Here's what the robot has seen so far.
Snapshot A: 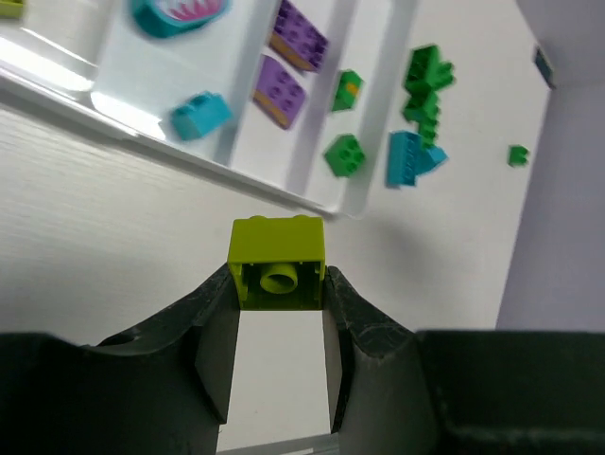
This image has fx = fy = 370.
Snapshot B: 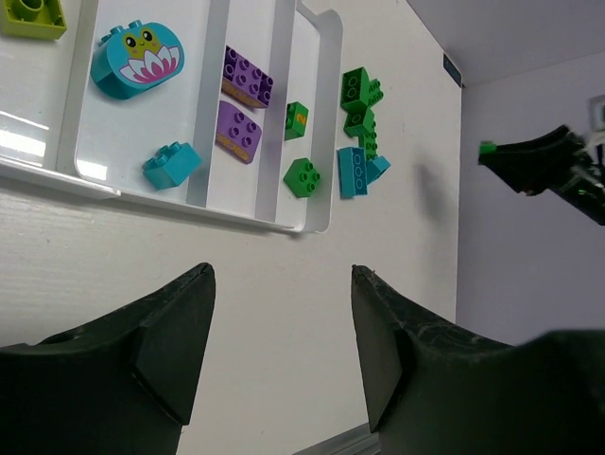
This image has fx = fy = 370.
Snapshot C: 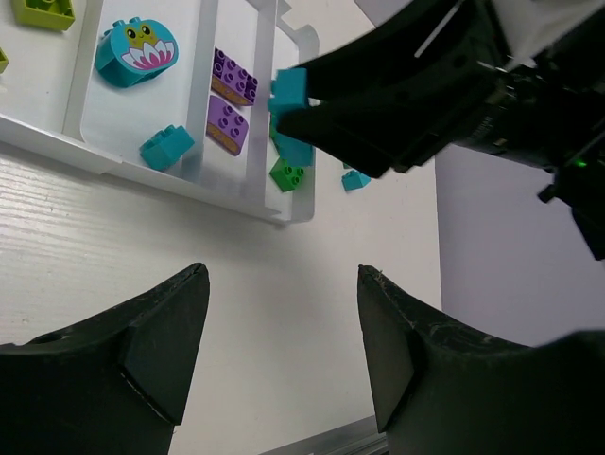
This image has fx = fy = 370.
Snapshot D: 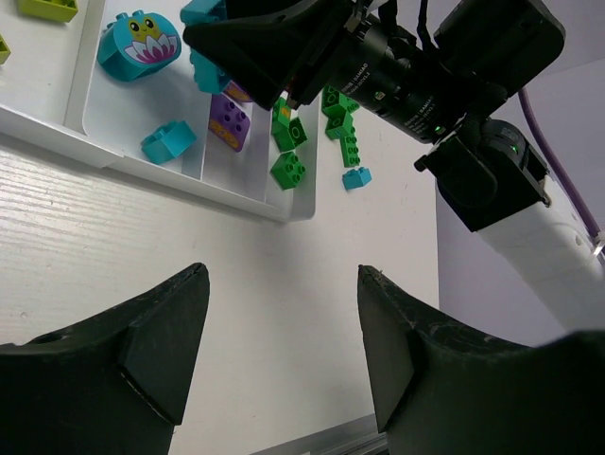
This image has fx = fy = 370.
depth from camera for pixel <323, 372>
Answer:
Pixel <323, 372> sits 48.6 centimetres from the camera.
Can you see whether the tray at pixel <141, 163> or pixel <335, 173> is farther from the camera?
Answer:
Of the tray at pixel <141, 163> and pixel <335, 173>, the more remote from the camera is pixel <335, 173>.
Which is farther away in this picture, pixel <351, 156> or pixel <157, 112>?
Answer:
In this photo, of pixel <351, 156> and pixel <157, 112>, the more distant one is pixel <351, 156>.
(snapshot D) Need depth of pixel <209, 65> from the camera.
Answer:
Along the camera's viewing axis, pixel <209, 65> is 28.4 centimetres out.
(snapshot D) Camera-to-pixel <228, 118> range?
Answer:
The distance from the camera to pixel <228, 118> comes out to 36.8 centimetres.
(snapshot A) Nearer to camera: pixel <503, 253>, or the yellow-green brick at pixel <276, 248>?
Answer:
Looking at pixel <503, 253> and the yellow-green brick at pixel <276, 248>, the camera sits closer to the yellow-green brick at pixel <276, 248>.
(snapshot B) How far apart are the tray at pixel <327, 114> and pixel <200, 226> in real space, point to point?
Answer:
Straight-line distance, the tray at pixel <327, 114> to pixel <200, 226>: 21.3 centimetres.
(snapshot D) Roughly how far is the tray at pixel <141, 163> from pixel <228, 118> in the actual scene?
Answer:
The real-world distance between the tray at pixel <141, 163> and pixel <228, 118> is approximately 11.7 centimetres.
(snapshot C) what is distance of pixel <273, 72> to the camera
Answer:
The distance from the camera to pixel <273, 72> comes out to 46.7 centimetres.
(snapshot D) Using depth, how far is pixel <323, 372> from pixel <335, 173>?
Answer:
A string stretched from pixel <323, 372> to pixel <335, 173> would measure 27.9 centimetres.
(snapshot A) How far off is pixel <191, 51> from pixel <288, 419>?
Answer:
The direct distance between pixel <288, 419> and pixel <191, 51> works out to 37.2 centimetres.
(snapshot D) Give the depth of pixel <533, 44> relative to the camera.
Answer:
From the lens, pixel <533, 44> is about 22.9 centimetres away.
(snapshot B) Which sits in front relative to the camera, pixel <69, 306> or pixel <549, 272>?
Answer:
Of pixel <549, 272> and pixel <69, 306>, the one nearer the lens is pixel <69, 306>.
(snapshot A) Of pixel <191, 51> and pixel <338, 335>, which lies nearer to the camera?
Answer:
In the comparison between pixel <191, 51> and pixel <338, 335>, the closer to the camera is pixel <338, 335>.
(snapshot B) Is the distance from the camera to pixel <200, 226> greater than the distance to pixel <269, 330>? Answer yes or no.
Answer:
No.
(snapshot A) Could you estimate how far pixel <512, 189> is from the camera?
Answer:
By my estimate, pixel <512, 189> is 70.1 centimetres from the camera.
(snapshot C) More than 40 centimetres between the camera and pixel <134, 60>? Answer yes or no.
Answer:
No.
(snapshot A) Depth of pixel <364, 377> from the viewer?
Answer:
The range from the camera to pixel <364, 377> is 5.6 centimetres.
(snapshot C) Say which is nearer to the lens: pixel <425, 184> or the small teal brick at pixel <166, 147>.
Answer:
Of the two, pixel <425, 184> and the small teal brick at pixel <166, 147>, the one nearest the camera is the small teal brick at pixel <166, 147>.
